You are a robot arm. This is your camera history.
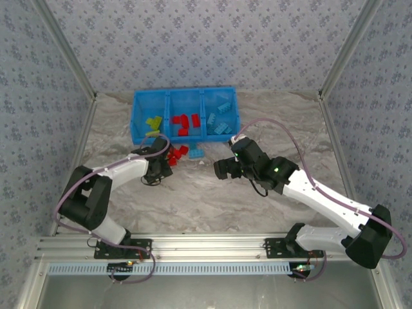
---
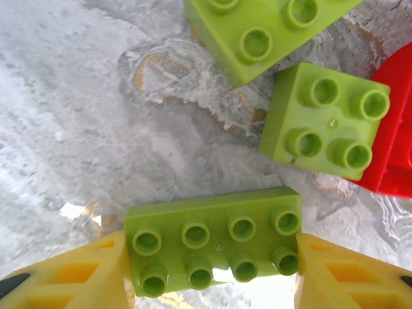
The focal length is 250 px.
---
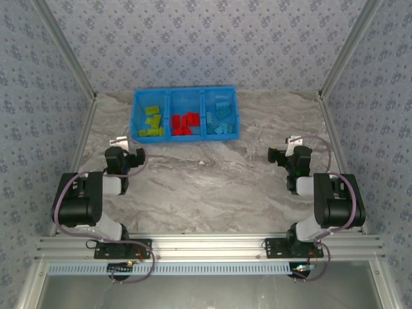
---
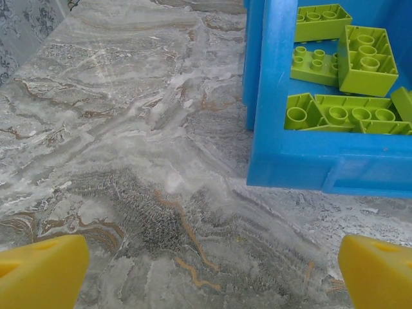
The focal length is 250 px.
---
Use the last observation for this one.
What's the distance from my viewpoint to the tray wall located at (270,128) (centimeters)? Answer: 10.7
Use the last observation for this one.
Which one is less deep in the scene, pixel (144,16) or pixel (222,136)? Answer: pixel (222,136)
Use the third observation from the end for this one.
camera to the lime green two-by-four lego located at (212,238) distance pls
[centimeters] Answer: 9.0
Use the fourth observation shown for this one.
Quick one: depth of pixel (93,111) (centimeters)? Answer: 21.0
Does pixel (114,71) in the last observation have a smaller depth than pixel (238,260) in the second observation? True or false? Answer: false
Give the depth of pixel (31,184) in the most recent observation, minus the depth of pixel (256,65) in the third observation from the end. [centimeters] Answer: 9.6
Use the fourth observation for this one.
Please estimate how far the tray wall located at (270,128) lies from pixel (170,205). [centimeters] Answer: 8.4
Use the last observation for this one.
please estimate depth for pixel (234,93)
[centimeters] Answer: 21.9
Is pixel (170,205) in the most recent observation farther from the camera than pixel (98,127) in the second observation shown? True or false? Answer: true
